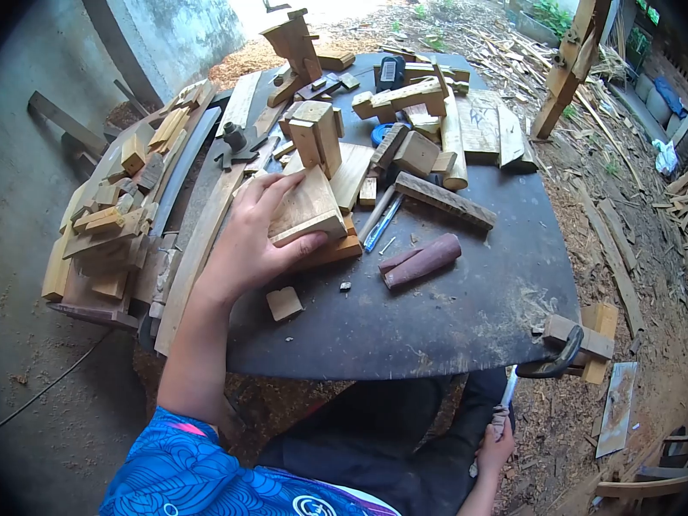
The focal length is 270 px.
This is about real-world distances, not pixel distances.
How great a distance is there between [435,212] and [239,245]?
261 millimetres

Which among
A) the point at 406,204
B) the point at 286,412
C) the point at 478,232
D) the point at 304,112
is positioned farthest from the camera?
the point at 286,412

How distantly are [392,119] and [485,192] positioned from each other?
0.204m

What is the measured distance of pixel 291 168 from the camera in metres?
0.379

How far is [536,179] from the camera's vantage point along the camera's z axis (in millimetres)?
357

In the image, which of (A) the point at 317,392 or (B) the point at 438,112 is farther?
(A) the point at 317,392

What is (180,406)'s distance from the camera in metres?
0.249

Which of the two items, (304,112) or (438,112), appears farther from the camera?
(438,112)

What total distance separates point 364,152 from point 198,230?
0.293 metres

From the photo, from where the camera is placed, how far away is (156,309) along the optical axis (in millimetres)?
327

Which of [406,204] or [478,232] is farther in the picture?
[406,204]

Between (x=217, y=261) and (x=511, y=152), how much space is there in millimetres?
452

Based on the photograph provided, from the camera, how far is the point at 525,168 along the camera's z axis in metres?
0.358

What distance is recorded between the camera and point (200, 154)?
0.582 metres

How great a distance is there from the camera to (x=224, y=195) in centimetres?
40.6

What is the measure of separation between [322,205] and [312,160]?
0.255 ft

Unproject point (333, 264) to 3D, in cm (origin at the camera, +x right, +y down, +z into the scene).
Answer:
(-1.4, 0.8, 34.6)

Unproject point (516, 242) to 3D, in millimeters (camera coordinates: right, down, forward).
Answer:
(245, -23, 320)

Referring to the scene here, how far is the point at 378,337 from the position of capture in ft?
0.985

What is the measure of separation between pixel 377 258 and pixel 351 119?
0.960 feet

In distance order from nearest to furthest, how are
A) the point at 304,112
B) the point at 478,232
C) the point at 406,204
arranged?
the point at 304,112
the point at 478,232
the point at 406,204

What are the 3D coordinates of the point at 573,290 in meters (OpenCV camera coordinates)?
(0.339, 0.046, 0.279)

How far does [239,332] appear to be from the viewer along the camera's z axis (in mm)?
325
